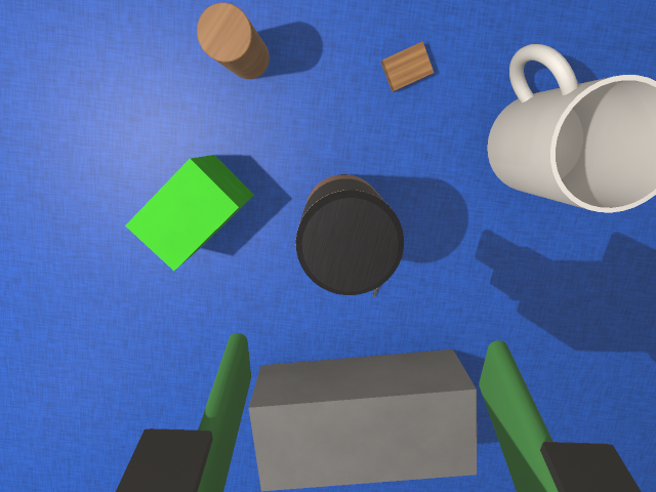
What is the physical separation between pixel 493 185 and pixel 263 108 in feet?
0.672

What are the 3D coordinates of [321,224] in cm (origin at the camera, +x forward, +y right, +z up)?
(25.9, -0.4, 1.2)

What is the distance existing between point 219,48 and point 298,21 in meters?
0.102

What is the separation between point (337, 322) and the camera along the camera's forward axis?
0.405 m

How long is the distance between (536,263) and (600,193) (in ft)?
0.327

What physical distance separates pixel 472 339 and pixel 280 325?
0.180 metres

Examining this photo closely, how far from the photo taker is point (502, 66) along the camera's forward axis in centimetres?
35.2

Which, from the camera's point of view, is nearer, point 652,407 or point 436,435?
point 436,435

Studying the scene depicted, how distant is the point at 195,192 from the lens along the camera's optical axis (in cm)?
30.8

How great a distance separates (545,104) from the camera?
0.948ft

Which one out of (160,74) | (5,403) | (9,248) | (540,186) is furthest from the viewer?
(5,403)

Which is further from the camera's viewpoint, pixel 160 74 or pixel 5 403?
pixel 5 403

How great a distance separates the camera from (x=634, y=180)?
0.952ft

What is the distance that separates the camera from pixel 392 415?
0.351 metres

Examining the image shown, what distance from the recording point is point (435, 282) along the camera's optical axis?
0.396 m

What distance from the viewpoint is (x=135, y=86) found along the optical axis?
1.165ft

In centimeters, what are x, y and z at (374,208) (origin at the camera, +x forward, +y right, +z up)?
(25.6, 2.7, 2.2)
